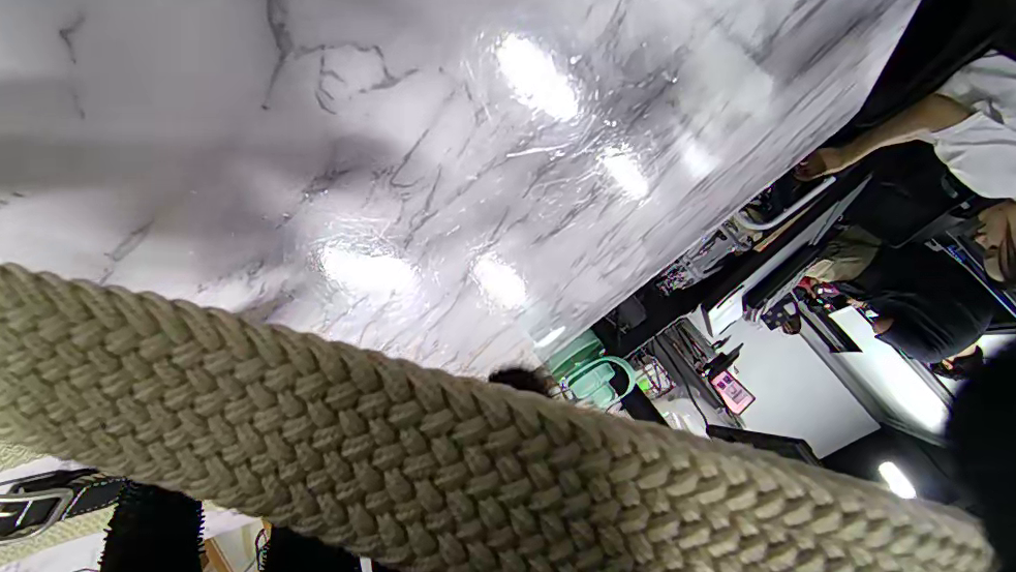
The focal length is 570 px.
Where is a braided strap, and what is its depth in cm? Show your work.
Location: (412, 482)
Edge pixels: (355, 554), (411, 363)
Size in the image = sqrt((411 - 355)**2 + (554 - 363)**2) = 199 px
Actual size ~ 2.8 cm
Distance = focal length * actual size / size in the image = 570 * 2.8 / 199 = 8.0 cm
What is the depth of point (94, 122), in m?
0.129
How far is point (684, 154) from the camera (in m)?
0.390
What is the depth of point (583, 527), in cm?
8.0
